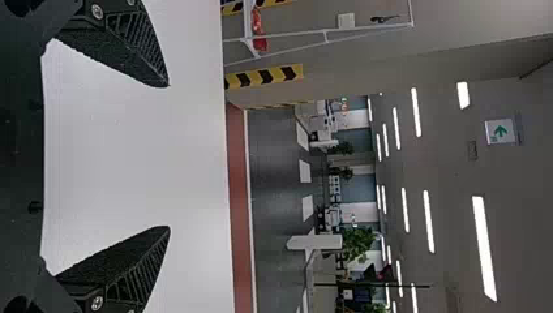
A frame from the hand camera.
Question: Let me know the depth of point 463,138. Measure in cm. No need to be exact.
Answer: approx. 389 centimeters

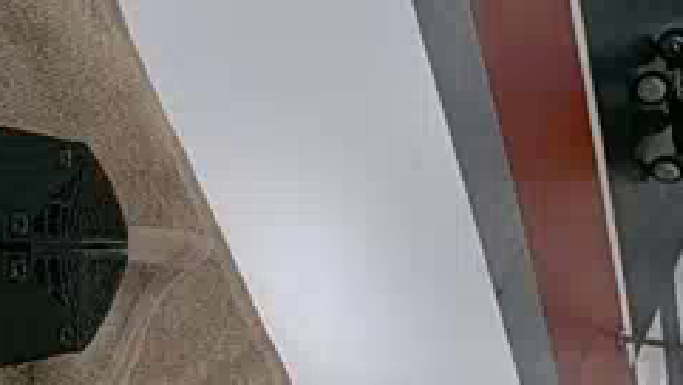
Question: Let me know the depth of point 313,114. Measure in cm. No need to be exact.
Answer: approx. 34 centimeters

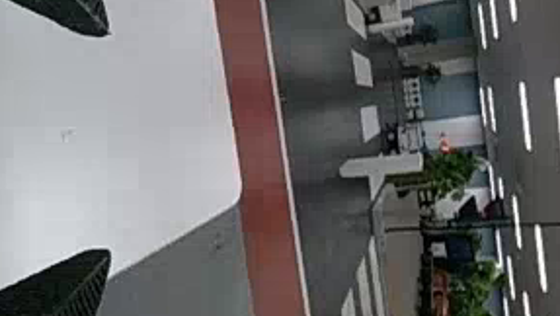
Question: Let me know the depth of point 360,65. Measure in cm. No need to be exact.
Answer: approx. 698 centimeters

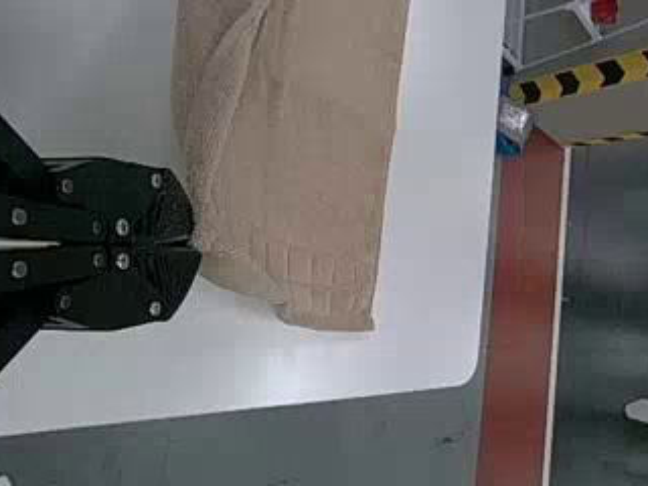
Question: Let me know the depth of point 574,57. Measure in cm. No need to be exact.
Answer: approx. 206 centimeters

